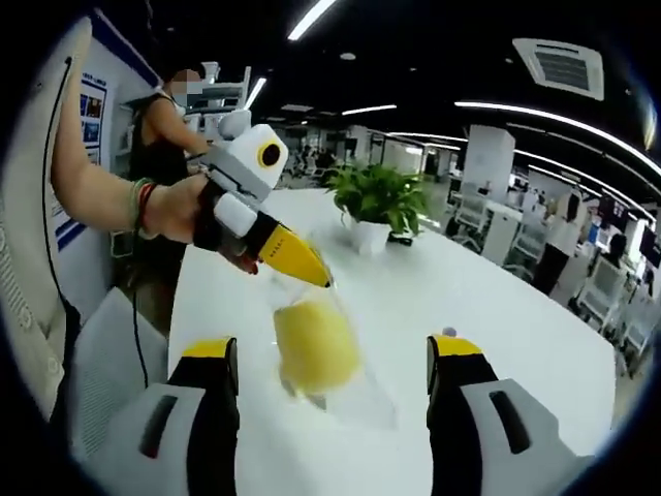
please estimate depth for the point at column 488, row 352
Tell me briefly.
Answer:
Roughly 0.36 m.
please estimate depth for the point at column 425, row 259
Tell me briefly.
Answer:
Roughly 0.80 m.
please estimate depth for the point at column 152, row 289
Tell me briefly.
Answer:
Roughly 1.39 m.
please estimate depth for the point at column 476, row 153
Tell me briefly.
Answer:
Roughly 4.27 m.
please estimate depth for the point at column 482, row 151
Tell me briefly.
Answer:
Roughly 4.13 m.
